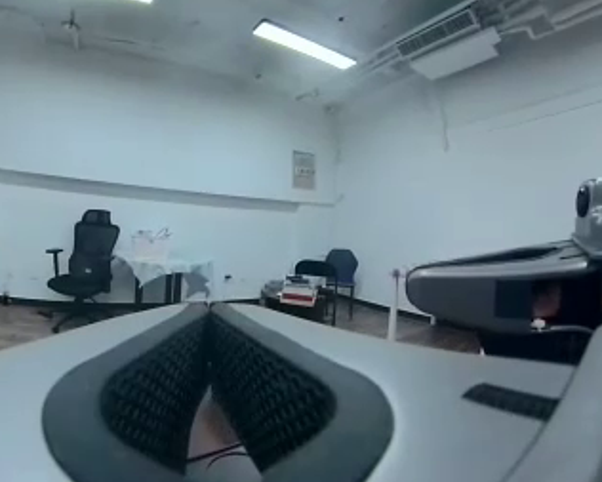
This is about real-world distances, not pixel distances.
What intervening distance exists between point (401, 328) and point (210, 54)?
4.34 m

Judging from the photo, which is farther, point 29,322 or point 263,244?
point 263,244

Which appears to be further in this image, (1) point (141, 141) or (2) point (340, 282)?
(2) point (340, 282)

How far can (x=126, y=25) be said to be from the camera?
234.2 cm

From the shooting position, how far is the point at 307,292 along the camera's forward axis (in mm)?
2748

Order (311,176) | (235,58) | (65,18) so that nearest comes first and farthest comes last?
(65,18) < (235,58) < (311,176)

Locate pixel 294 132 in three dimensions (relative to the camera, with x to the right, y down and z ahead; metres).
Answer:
(-0.050, -1.737, 4.524)

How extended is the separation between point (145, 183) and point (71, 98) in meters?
1.44

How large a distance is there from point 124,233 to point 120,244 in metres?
0.15

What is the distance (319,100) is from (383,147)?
1.39 metres

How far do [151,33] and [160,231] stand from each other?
2540 mm

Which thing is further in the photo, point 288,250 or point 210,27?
point 288,250

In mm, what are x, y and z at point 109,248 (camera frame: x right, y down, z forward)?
(-2015, 182, 2697)

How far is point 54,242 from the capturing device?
254.2 cm

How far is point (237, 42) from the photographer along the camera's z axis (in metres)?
3.13

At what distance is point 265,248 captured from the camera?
4.41m

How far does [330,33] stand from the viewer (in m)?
3.23

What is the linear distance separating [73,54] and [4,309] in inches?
125.99

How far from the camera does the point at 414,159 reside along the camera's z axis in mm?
4113

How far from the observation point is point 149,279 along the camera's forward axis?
7.874ft

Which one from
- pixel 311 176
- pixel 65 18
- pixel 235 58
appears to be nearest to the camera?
pixel 65 18

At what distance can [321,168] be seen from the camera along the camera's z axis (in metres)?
4.94

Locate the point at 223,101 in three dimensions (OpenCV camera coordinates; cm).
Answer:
(-102.9, -196.4, 366.9)
